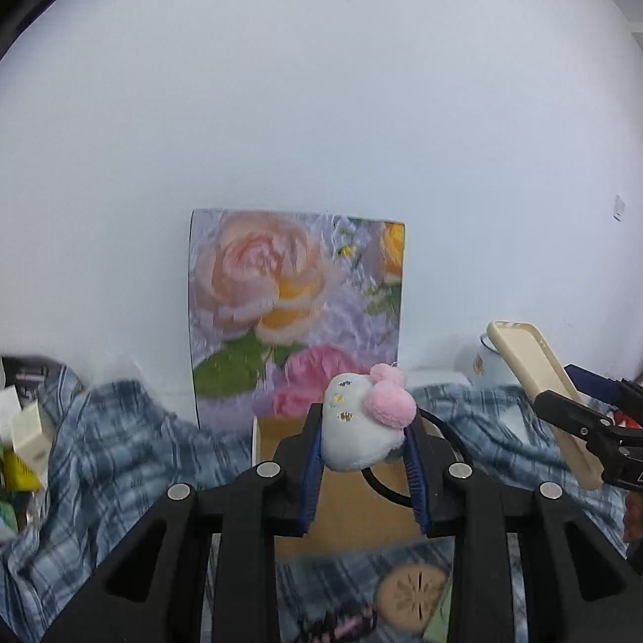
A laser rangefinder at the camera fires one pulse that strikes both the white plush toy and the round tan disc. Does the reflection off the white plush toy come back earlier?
yes
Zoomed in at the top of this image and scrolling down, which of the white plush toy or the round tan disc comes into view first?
the white plush toy
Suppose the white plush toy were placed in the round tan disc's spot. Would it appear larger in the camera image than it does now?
no
